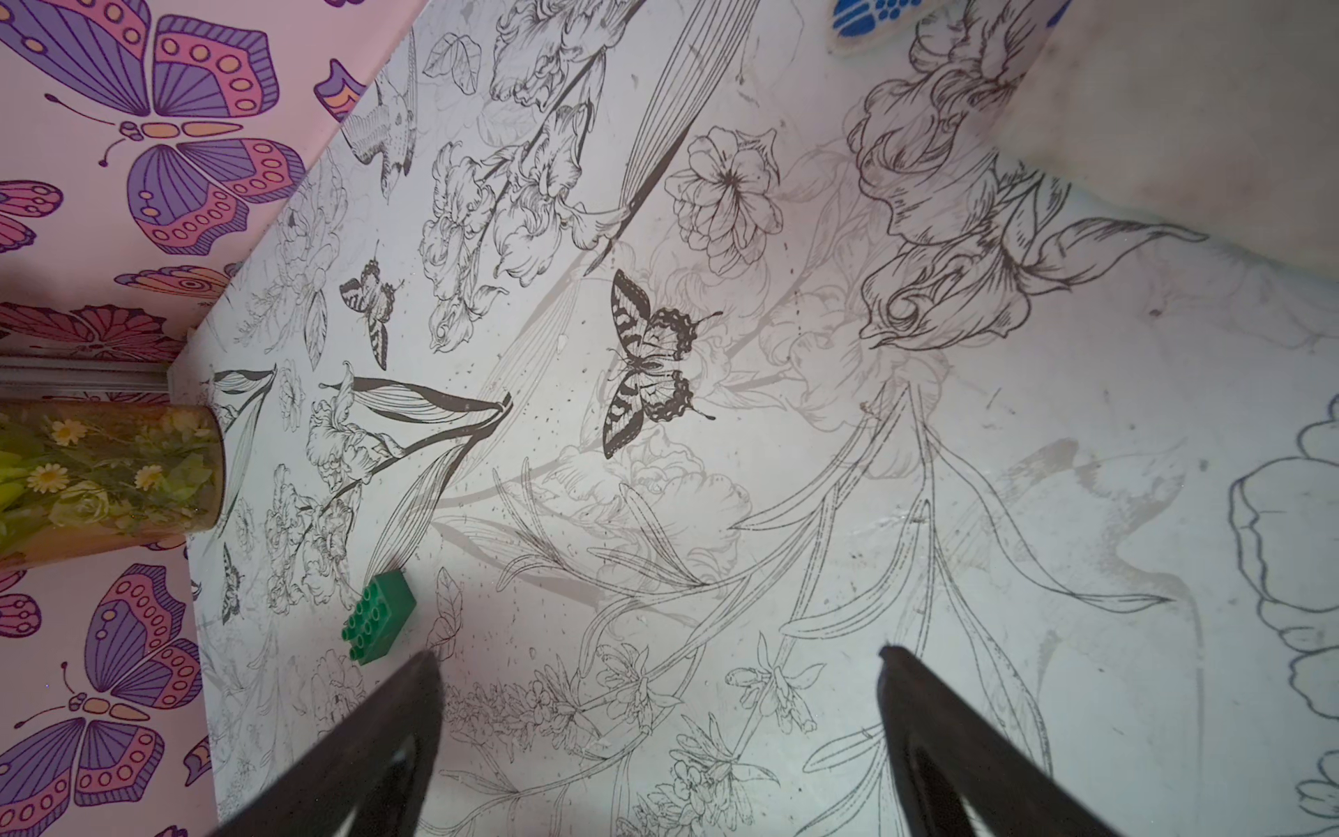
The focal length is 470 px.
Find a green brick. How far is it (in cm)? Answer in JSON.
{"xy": [374, 623], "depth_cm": 33.9}
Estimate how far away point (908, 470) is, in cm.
17.7
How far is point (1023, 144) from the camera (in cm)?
14.4
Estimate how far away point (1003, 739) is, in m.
0.07
